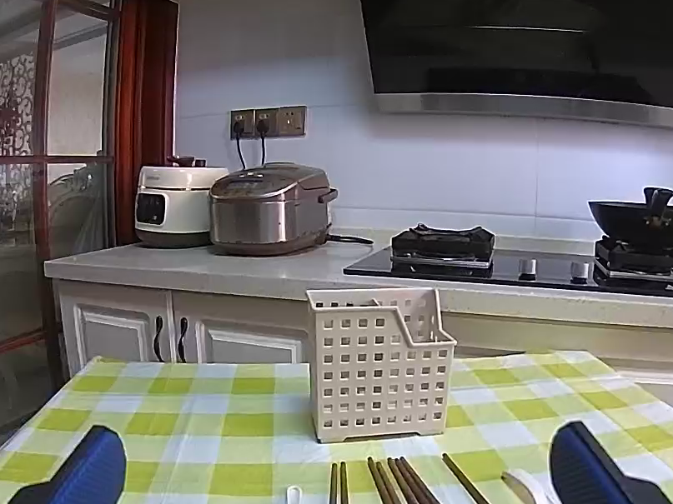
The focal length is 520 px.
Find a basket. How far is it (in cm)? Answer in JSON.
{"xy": [382, 371], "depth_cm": 51.3}
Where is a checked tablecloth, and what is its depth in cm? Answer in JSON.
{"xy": [188, 487], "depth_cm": 42.9}
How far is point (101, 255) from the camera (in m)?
1.267
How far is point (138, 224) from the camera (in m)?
1.348
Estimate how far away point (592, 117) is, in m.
1.154
